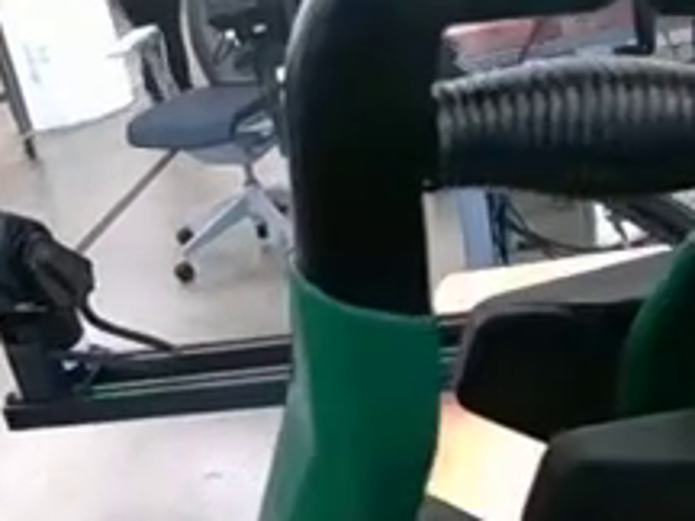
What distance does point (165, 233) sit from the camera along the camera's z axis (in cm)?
386.2

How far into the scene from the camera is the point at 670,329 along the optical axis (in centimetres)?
10.3

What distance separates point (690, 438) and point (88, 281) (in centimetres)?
69.1

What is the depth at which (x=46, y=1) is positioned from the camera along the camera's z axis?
562.0cm

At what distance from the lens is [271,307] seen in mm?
3014

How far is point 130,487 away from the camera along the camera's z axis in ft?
7.591

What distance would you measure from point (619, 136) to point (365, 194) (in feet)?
0.061

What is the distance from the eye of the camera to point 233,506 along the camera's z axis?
7.091 ft

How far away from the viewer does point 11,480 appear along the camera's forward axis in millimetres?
2448

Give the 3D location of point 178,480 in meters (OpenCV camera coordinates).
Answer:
(-0.377, 0.493, 2.307)

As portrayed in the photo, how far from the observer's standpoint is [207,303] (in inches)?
122.72

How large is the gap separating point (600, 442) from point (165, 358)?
2.175 ft

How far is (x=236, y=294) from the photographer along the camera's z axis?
3.151 m

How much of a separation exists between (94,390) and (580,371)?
645 mm

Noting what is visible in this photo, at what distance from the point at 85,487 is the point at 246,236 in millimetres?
1469

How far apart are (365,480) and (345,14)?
0.119ft

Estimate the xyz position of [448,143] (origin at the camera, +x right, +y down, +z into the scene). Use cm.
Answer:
(0.7, -0.8, 8.0)

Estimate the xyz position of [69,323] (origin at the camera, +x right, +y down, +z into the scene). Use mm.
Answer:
(-197, 43, 725)
